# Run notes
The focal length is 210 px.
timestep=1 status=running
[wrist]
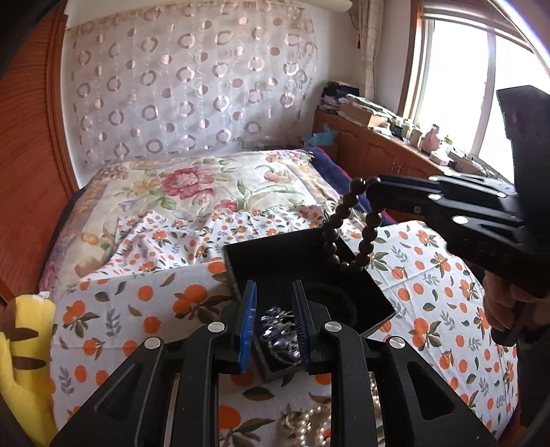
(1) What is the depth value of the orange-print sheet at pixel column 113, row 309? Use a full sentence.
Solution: The orange-print sheet at pixel column 113, row 309 sits 0.6 ft from the camera.
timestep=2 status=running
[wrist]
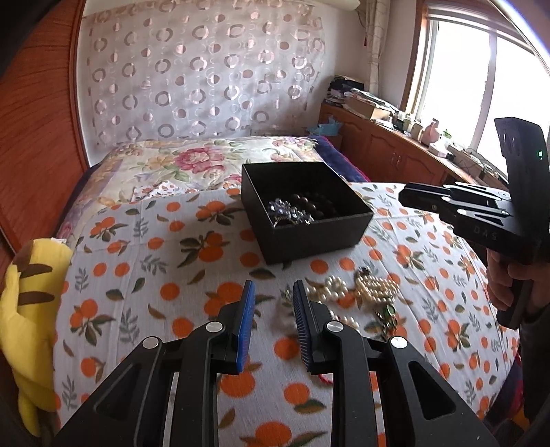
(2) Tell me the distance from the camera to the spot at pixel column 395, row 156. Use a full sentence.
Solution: The distance between the lens and the spot at pixel column 395, row 156 is 4.3 ft.
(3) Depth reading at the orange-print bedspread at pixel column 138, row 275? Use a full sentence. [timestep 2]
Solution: The depth of the orange-print bedspread at pixel column 138, row 275 is 0.6 ft.
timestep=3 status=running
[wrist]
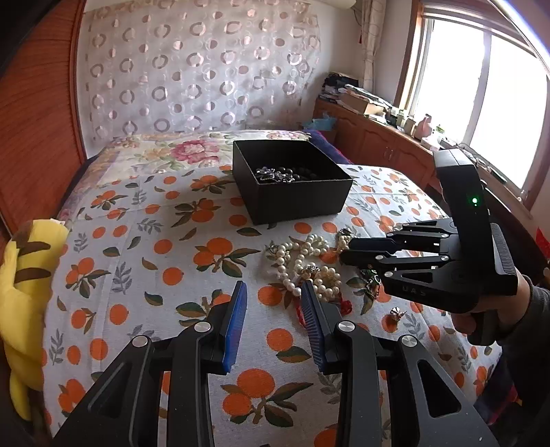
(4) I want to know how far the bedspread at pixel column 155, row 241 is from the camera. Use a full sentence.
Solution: The camera sees the bedspread at pixel column 155, row 241 at a depth of 0.7 ft.
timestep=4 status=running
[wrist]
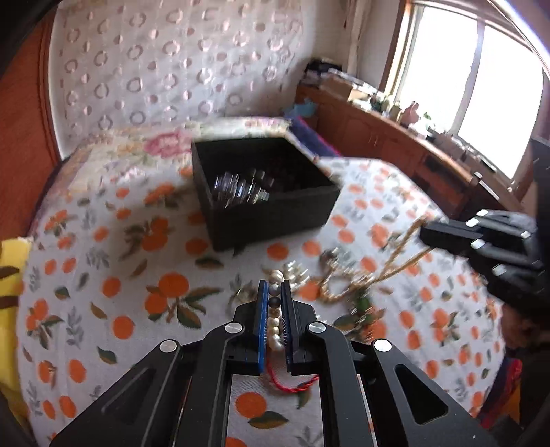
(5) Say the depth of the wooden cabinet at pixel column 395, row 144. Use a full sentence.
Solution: The range from the camera to the wooden cabinet at pixel column 395, row 144 is 3.8 ft.
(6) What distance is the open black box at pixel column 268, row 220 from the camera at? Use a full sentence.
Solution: Seen from the camera, the open black box at pixel column 268, row 220 lies at a depth of 0.6 ft.
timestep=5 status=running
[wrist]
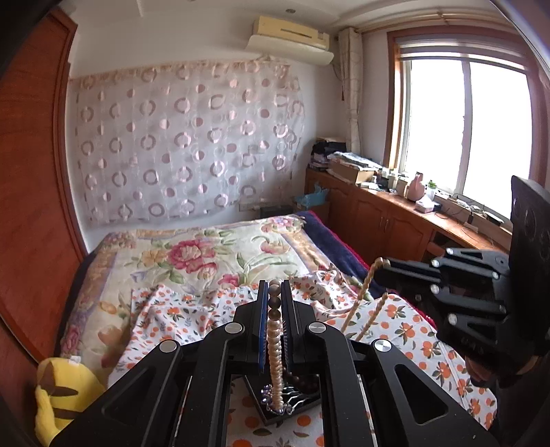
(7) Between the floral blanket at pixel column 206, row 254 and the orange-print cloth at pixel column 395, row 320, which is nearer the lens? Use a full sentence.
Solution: In the comparison between the orange-print cloth at pixel column 395, row 320 and the floral blanket at pixel column 206, row 254, the closer to the camera is the orange-print cloth.
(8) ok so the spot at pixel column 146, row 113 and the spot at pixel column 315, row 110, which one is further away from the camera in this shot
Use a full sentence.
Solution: In this photo, of the spot at pixel column 146, row 113 and the spot at pixel column 315, row 110, the more distant one is the spot at pixel column 315, row 110.
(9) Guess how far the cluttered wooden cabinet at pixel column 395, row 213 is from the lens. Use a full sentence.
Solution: The cluttered wooden cabinet at pixel column 395, row 213 lies at roughly 4.3 ft from the camera.
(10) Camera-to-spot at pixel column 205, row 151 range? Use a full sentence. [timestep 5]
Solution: The image puts the spot at pixel column 205, row 151 at a depth of 5.7 ft.
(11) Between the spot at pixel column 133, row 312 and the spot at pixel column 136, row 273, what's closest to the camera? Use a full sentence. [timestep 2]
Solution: The spot at pixel column 133, row 312 and the spot at pixel column 136, row 273 differ in depth, and the closer of them is the spot at pixel column 133, row 312.
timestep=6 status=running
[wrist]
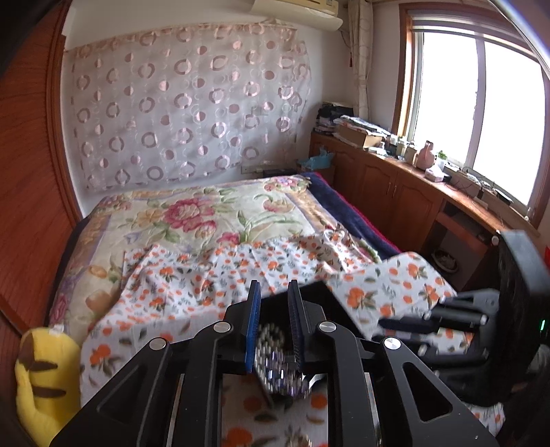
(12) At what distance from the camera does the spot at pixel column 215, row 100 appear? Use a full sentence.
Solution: Looking through the camera, the spot at pixel column 215, row 100 is about 5.0 ft away.
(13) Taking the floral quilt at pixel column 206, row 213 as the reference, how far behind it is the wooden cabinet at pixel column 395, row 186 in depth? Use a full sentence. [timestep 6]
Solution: Subtracting the depth of the floral quilt at pixel column 206, row 213 from that of the wooden cabinet at pixel column 395, row 186 gives 1.0 ft.
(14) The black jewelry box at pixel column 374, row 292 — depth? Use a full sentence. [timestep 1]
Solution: The z-distance from the camera to the black jewelry box at pixel column 374, row 292 is 0.6 ft.
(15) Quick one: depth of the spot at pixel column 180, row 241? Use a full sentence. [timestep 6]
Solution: The distance between the lens and the spot at pixel column 180, row 241 is 2.7 ft.
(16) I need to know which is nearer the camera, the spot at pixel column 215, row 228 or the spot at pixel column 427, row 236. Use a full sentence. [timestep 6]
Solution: Comparing how far the spot at pixel column 215, row 228 and the spot at pixel column 427, row 236 are from the camera, the nearer is the spot at pixel column 215, row 228.
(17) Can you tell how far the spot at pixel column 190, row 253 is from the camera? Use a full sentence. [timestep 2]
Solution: The spot at pixel column 190, row 253 is at a depth of 0.7 ft.
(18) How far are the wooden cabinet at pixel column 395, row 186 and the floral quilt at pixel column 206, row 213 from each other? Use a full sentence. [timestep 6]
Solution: The Euclidean distance from the wooden cabinet at pixel column 395, row 186 to the floral quilt at pixel column 206, row 213 measures 4.1 ft.
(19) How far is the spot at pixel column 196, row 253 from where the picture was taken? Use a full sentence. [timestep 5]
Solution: Along the camera's viewing axis, the spot at pixel column 196, row 253 is 3.5 ft out.
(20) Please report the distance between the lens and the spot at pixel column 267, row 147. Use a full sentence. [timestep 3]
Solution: Looking through the camera, the spot at pixel column 267, row 147 is about 1.0 ft away.
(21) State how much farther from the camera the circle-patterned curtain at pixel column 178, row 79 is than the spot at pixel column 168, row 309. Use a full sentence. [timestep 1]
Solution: Seen from the camera, the circle-patterned curtain at pixel column 178, row 79 lies further off than the spot at pixel column 168, row 309 by about 3.5 ft.
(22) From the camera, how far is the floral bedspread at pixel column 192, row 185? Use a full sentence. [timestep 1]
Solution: From the lens, the floral bedspread at pixel column 192, row 185 is about 3.0 ft away.
